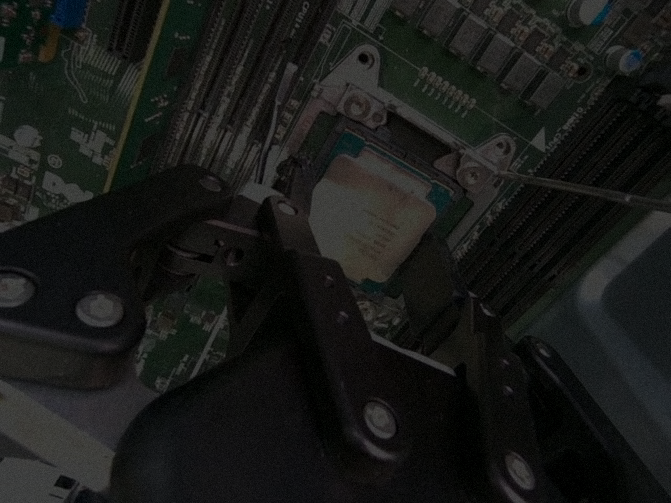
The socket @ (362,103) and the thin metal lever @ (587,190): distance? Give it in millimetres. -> 71 millimetres
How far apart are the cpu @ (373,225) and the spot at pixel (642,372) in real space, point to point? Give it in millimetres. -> 101 millimetres
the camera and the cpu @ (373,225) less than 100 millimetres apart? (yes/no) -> no
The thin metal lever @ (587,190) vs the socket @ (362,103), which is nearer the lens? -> the thin metal lever
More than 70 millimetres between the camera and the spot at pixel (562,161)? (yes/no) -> yes
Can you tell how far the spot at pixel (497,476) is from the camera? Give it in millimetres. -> 65 millimetres
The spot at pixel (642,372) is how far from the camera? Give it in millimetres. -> 134 millimetres
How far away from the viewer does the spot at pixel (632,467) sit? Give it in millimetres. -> 89 millimetres
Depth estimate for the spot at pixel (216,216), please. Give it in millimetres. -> 103 millimetres
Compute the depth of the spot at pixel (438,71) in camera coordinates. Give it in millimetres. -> 134 millimetres
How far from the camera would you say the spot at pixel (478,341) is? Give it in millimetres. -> 102 millimetres
